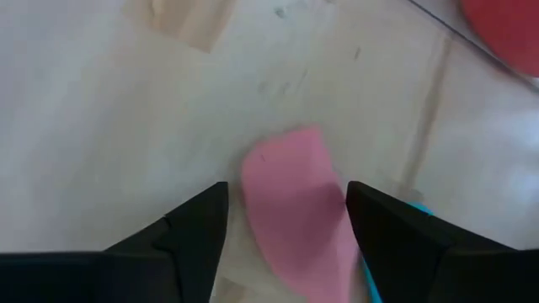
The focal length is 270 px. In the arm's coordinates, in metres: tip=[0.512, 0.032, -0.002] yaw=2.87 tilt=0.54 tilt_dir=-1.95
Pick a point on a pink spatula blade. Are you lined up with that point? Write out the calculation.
Pink spatula blade: at (290, 210)
Spot straight below the gripper: (294, 196)
Gap right in the image ~ -0.002 m
Gap up in the image ~ -0.006 m
Image right, in the arm's axes = (cos(yaw), sin(yaw)) = (cos(2.87), sin(2.87)) = (-0.963, 0.268)
Image up, in the arm's axes = (-sin(yaw), cos(yaw)) = (-0.268, -0.963)
Move = gap right * image right + gap up * image up = -0.002 * (-0.963, 0.268) + (-0.006) * (-0.268, -0.963) = (0.004, 0.005) m
New position = tip + move = (0.512, 0.032) + (0.004, 0.005) = (0.516, 0.037) m
Length of the move = sqrt(0.004**2 + 0.005**2) = 0.006 m
Lined up (within 0.02 m)? 0.006 < 0.02, so yes
